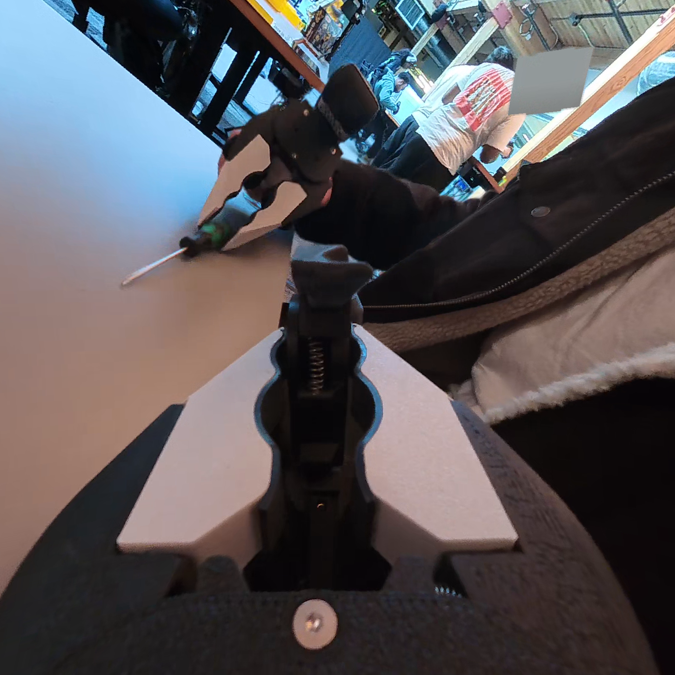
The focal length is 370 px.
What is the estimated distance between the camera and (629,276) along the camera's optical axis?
30.6cm

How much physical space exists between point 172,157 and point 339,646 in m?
0.467

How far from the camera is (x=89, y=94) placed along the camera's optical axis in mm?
373

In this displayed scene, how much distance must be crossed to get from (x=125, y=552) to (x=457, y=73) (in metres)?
2.844

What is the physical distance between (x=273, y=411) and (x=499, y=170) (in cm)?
360.0

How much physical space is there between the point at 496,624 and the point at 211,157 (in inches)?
21.17

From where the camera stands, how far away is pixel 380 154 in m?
3.178

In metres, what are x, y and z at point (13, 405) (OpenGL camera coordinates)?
(-0.145, -0.031, -0.159)

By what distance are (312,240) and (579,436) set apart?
37.0 cm

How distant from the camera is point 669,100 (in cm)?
33.4

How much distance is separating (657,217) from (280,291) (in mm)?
312

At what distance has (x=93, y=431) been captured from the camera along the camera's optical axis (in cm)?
17.5

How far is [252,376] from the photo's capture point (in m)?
0.103

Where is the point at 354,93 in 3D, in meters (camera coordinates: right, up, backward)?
(0.012, 0.189, -0.309)

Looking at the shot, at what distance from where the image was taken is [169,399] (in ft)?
0.710

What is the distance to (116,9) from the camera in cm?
143.7

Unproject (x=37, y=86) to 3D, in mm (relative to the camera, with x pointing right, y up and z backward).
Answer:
(-254, 209, -322)

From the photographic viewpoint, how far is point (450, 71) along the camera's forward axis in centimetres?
247.8
